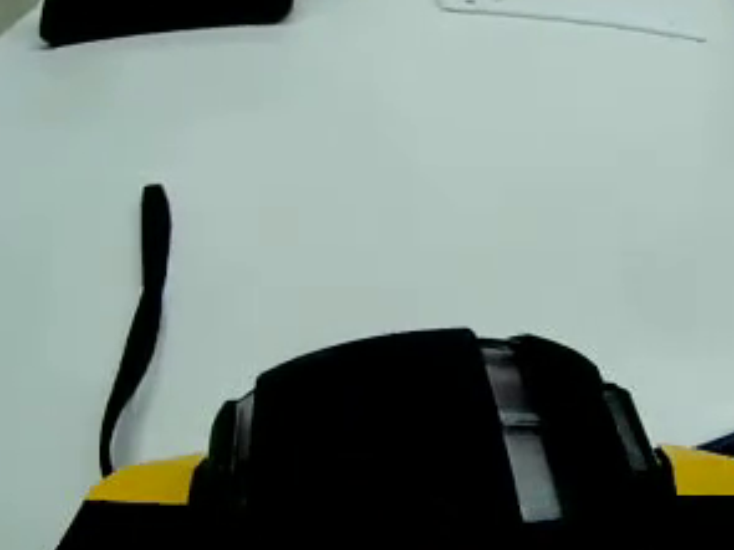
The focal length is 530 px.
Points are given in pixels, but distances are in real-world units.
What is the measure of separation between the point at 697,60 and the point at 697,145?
19.6 cm

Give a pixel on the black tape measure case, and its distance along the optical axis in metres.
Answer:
[406,431], 0.075 metres

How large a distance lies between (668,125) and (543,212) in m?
0.156

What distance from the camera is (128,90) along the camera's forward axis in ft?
1.019

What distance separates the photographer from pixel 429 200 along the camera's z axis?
239mm

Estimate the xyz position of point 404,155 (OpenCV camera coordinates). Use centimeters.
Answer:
(1.8, -6.1, 26.3)

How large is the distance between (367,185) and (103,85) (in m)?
0.217

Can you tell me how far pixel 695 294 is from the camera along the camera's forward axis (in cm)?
20.0

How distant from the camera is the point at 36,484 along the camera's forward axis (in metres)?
0.137

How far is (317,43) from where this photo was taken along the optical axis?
0.365 meters

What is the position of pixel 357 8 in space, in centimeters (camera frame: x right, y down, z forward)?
(-1.5, -23.5, 42.6)

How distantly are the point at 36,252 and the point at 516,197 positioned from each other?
8.98 inches

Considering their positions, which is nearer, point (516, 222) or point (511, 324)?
point (511, 324)

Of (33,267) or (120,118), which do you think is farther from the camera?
(120,118)

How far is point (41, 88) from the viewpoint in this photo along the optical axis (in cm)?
31.8

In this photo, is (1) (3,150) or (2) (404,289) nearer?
(2) (404,289)

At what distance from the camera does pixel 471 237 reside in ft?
0.728

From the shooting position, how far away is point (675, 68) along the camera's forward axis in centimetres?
38.3
